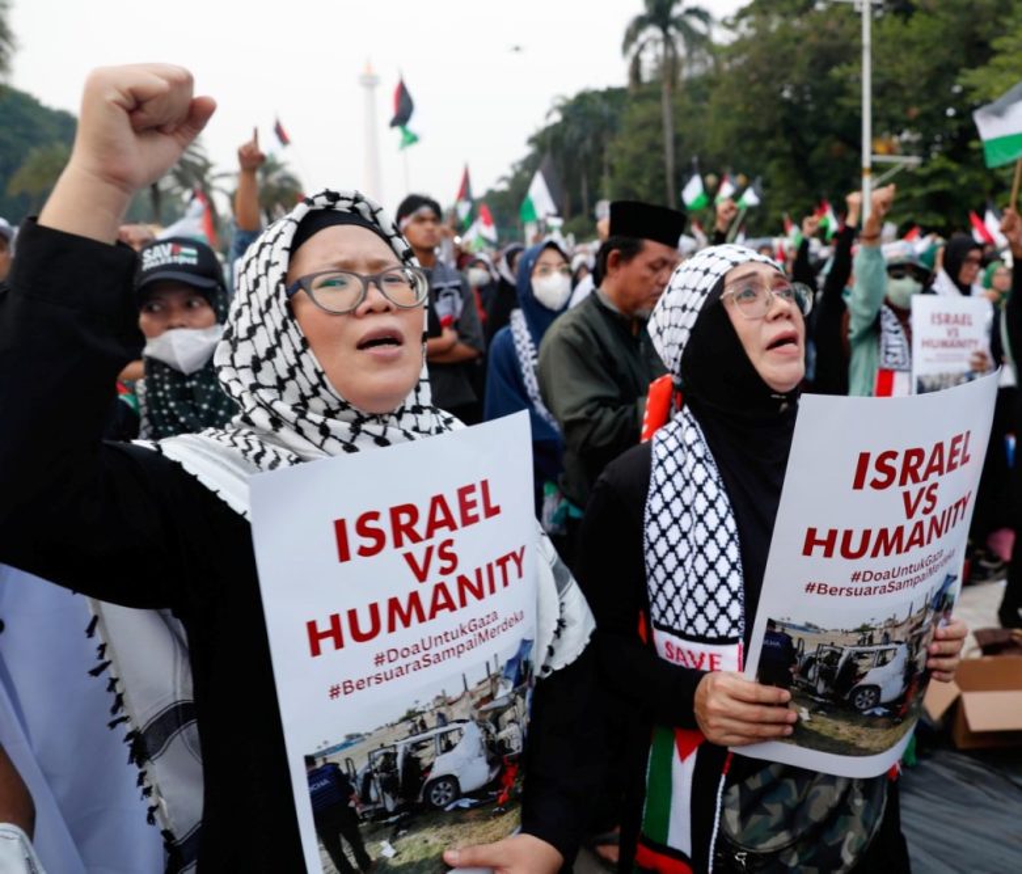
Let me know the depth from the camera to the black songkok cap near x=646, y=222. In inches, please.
158.0

